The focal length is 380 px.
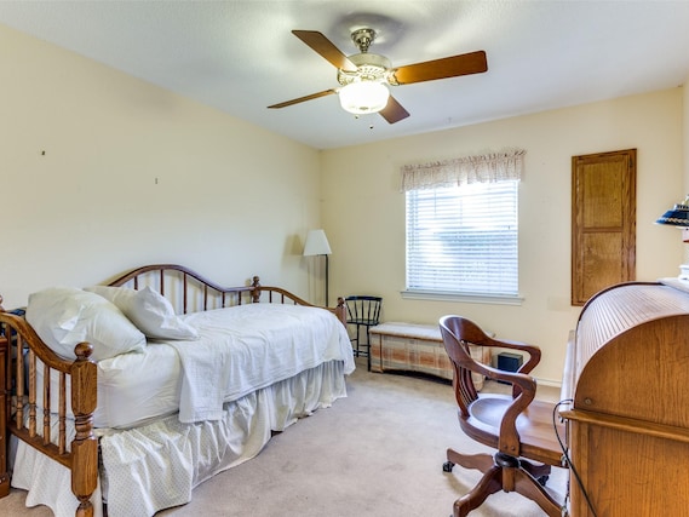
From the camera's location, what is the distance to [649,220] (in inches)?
125

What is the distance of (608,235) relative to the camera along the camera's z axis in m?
3.30

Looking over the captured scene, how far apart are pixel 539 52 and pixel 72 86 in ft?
10.0

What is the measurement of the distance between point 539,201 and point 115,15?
3521mm

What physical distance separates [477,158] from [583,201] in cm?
100

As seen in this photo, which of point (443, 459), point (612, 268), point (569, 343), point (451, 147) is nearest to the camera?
point (569, 343)

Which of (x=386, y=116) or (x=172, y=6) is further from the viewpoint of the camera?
(x=386, y=116)

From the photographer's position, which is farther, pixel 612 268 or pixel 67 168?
pixel 612 268

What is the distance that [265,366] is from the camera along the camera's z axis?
2449mm

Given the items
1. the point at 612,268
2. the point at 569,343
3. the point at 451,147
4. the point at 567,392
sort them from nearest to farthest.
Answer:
the point at 567,392 → the point at 569,343 → the point at 612,268 → the point at 451,147

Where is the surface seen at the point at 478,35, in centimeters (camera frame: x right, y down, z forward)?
(79, -132, 230)

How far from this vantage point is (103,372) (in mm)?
1652

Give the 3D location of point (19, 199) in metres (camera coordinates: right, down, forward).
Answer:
(-1.95, -0.36, 2.19)

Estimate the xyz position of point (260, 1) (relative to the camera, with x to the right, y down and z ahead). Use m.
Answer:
(-0.43, -1.32, 1.94)

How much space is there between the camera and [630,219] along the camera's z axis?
10.6 ft

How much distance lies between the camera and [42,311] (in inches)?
69.5

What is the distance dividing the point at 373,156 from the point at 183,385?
11.0 ft

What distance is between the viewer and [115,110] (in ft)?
8.80

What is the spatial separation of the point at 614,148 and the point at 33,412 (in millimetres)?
4366

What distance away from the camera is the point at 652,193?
10.4 feet

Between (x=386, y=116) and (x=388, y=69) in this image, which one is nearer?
(x=388, y=69)

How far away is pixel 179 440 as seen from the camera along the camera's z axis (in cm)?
189

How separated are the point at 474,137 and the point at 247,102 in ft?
7.29
